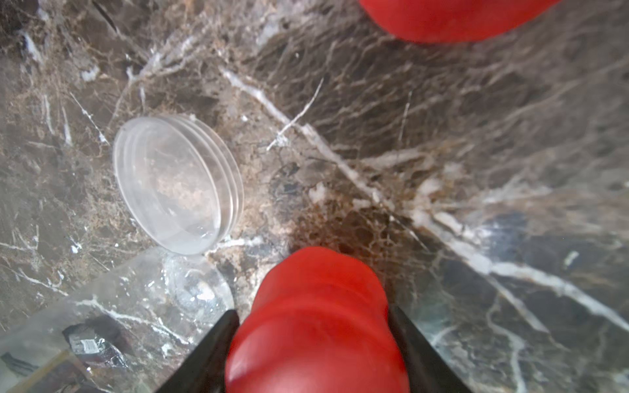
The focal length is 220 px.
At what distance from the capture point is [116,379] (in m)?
0.275

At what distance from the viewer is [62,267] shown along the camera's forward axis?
214mm

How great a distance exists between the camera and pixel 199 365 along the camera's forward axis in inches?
2.56

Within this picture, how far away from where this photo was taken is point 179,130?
3.96 inches

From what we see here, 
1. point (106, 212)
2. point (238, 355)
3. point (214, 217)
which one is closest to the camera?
point (238, 355)

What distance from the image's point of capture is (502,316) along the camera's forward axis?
85 mm

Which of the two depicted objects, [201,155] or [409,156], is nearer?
[409,156]

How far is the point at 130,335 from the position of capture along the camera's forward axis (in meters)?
0.216

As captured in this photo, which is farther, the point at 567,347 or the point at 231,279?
the point at 231,279

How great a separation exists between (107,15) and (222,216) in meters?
0.100

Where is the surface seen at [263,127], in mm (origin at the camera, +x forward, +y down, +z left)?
(93, -27, 21)

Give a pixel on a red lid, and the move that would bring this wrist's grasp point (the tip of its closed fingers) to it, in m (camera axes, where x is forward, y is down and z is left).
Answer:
[316, 323], offset (-0.030, -0.015, 0.000)

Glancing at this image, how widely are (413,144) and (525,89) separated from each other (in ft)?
0.102

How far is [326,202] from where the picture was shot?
95 mm

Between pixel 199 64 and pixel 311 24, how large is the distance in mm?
52

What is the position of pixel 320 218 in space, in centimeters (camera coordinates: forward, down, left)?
(9.8, 1.0, -0.3)

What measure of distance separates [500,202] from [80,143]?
0.732 feet

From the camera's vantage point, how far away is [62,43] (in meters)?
0.116
